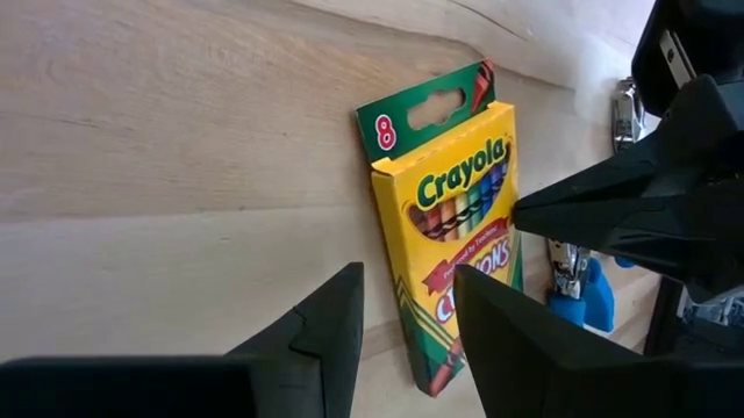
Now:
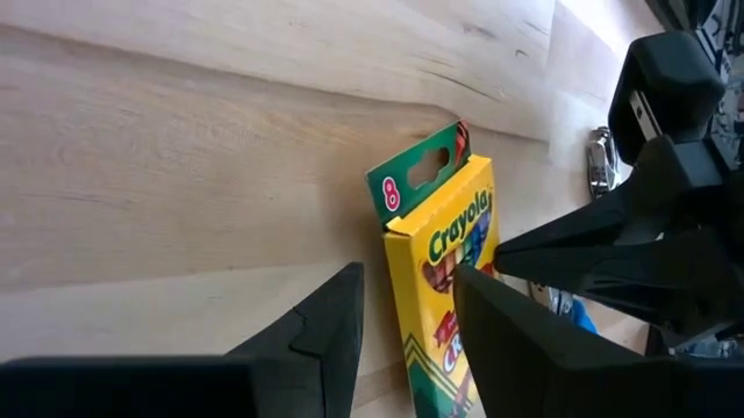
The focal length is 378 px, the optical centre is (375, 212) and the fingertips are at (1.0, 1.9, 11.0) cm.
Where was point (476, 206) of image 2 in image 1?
[486, 154]
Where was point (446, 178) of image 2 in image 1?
[459, 122]
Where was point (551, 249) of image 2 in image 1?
[574, 203]
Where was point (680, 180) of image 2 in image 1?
[722, 124]
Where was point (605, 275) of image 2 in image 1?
[633, 229]
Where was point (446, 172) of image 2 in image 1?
[459, 115]
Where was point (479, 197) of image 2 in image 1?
[492, 146]
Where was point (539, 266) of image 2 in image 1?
[560, 222]
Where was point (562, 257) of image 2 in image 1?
[585, 211]
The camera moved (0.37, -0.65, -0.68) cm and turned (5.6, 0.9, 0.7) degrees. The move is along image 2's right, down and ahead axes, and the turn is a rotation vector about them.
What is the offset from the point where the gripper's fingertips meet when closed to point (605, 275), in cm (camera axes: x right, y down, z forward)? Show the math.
In image 1: (633, 229)
Lens distortion: small
Corrected for the turn = (633, 229) rotated by (-5.6, -0.9, -0.7) degrees = (627, 263)
Parallax in x = 627 - 605 = 22 px
Pixels from centre = 627 - 375 = 252 px
Depth = (focal length · move right - pixels from centre · move ahead) / parallax = (378 · 0.37 - 252 · (-0.68)) / 22 = (139.86 - (-171.36)) / 22 = 311.22 / 22 = 14.1 cm
Right of the camera = (x - centre x) · depth / focal length = (605 - 375) · 14.1 / 378 = 8.6 cm
Down from the camera = (y - centre y) · depth / focal length = (275 - 212) · 14.1 / 378 = 2.4 cm
Offset = (right, down, depth) - fingertips = (8.6, 2.4, 14.1) - (1.0, 1.9, 11.0) = (7.6, 0.5, 3.1) cm
Would the fingertips close on that exact spot? no
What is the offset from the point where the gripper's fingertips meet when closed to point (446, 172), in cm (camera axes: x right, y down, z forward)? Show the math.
In image 1: (459, 115)
Lens distortion: small
Corrected for the turn = (459, 115) rotated by (-5.6, -0.9, -0.7) degrees = (450, 153)
Parallax in y = 153 - 172 = -19 px
Pixels from centre = 153 - 212 = -59 px
Depth = (focal length · move down - pixels from centre · move ahead) / parallax = (378 · (-0.65) - (-59) · (-0.68)) / (-19) = (-245.7 - 40.12) / (-19) = -285.82 / (-19) = 15.0 cm
Right of the camera = (x - centre x) · depth / focal length = (446 - 375) · 15.0 / 378 = 2.8 cm
Down from the camera = (y - centre y) · depth / focal length = (172 - 212) · 15.0 / 378 = -1.6 cm
Offset = (right, down, depth) - fingertips = (2.8, -1.6, 15.0) - (1.0, 1.9, 11.0) = (1.8, -3.5, 4.0) cm
Would the fingertips close on that exact spot? no
